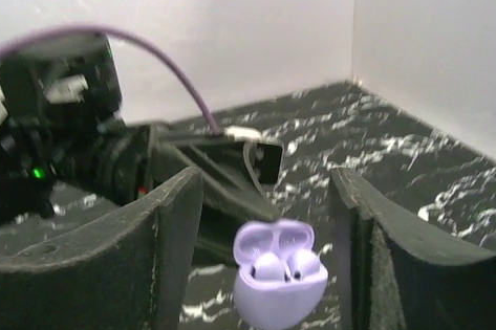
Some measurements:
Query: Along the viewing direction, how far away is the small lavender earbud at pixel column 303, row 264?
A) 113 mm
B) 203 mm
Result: B
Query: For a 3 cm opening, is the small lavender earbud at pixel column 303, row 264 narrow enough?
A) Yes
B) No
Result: A
